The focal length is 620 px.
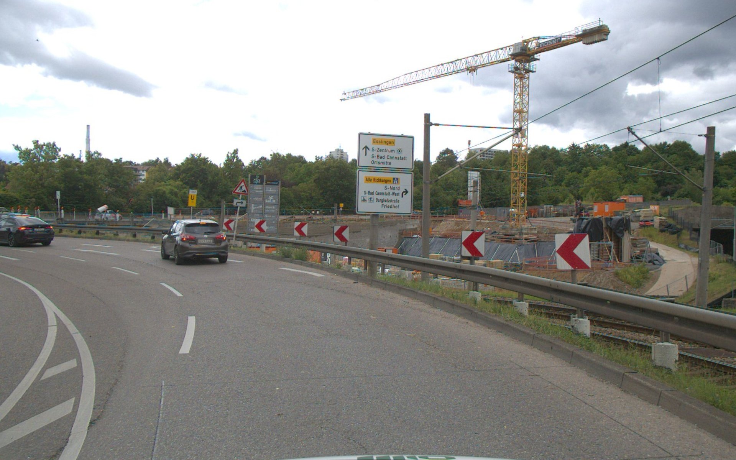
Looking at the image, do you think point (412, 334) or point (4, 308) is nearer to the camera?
point (412, 334)

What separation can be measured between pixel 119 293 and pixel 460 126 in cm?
1088

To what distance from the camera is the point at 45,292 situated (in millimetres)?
14031

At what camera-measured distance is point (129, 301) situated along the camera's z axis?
1226 cm

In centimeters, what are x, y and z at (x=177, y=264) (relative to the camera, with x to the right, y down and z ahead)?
(-703, 130, 2216)

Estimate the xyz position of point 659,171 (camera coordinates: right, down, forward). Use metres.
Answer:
(9.32, -1.69, 20.24)

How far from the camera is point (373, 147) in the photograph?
18.5 m

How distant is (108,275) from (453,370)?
1470 centimetres

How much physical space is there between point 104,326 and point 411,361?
17.2 ft

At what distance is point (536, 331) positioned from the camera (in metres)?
7.99

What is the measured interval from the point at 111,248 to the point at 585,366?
28976 millimetres

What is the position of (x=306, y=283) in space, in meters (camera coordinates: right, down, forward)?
(-1.75, 1.41, 16.06)

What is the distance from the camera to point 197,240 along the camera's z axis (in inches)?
831

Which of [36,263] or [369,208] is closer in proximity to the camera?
[369,208]

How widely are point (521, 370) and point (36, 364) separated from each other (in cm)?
535

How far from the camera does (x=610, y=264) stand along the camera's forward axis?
62.9 metres

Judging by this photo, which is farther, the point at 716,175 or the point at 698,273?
the point at 698,273

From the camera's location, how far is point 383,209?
60.9 feet

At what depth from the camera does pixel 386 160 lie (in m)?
18.6

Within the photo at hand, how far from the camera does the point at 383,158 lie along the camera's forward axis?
731 inches

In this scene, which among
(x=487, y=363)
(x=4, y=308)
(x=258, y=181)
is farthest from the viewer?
(x=258, y=181)

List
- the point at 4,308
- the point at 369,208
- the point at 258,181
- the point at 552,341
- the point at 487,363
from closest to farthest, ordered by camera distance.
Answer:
the point at 487,363 < the point at 552,341 < the point at 4,308 < the point at 369,208 < the point at 258,181

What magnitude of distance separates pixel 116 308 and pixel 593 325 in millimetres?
13479
